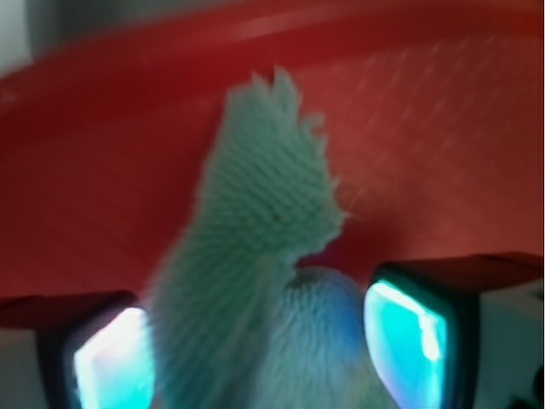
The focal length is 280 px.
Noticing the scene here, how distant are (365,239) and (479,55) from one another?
0.260ft

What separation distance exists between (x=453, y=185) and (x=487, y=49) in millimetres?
52

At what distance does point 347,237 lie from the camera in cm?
9.2

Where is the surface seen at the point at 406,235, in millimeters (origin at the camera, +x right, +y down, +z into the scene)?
(50, 9, 93)

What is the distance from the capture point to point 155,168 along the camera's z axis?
0.086 metres

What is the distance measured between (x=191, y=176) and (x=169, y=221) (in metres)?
0.015

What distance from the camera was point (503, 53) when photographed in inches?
3.62

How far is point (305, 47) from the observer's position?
0.084 m

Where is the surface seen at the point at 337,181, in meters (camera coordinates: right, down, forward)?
(0.026, -0.009, 0.091)

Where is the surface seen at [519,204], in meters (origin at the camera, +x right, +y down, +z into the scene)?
(0.096, -0.001, 0.095)

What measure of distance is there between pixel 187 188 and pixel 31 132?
0.049 meters

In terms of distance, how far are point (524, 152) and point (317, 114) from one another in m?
0.080

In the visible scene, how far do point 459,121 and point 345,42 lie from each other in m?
0.049

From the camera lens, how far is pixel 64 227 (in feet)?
0.269

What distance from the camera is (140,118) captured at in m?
0.085

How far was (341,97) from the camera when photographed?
0.089m

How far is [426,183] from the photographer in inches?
3.67

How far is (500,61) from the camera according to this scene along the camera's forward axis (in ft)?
0.303
